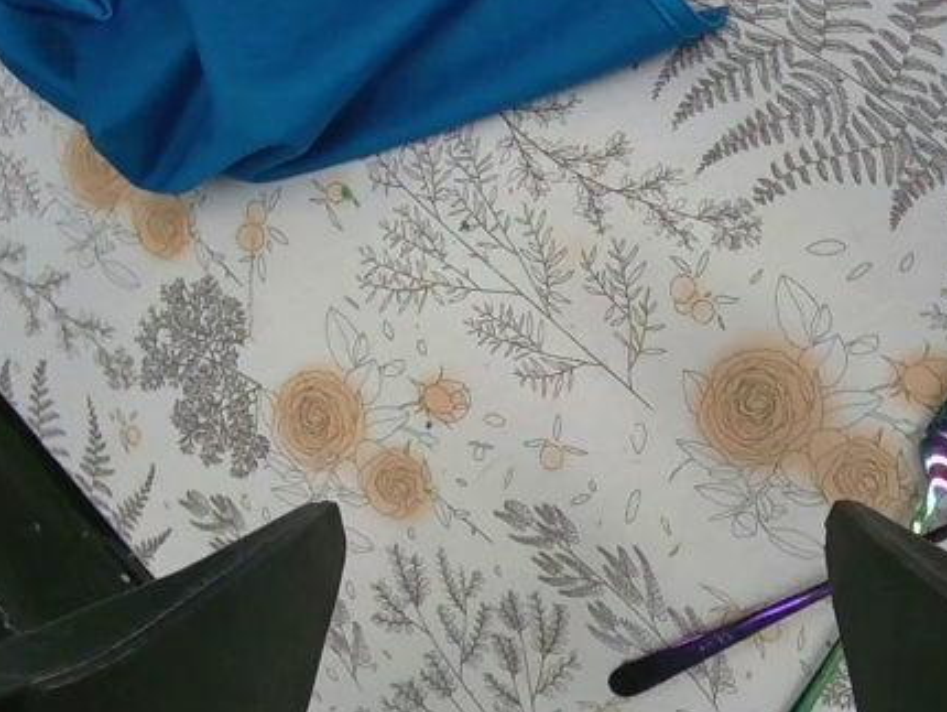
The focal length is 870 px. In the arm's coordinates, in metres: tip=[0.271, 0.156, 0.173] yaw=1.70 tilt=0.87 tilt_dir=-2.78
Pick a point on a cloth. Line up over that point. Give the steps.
Cloth: at (247, 25)
Where the gripper would land: (705, 449)
Gap right in the picture ≈ -0.147 m
Gap up in the picture ≈ 0.143 m
Picture right, in the arm's axes = (cos(yaw), sin(yaw)) = (cos(1.70), sin(1.70)) = (-0.129, 0.992)
Picture up, in the arm's axes = (-sin(yaw), cos(yaw)) = (-0.992, -0.129)
Move = gap right · picture right + gap up · picture up = -0.147 · (-0.129, 0.992) + 0.143 · (-0.992, -0.129) = (-0.123, -0.164) m
New position = tip + move = (0.271, 0.156) + (-0.123, -0.164) = (0.148, -0.008) m
Distance to move = √((-0.123)² + (-0.164)²) = 0.205 m
Lined up before moving (within 0.02 m)? 0.205 ≥ 0.02, so no
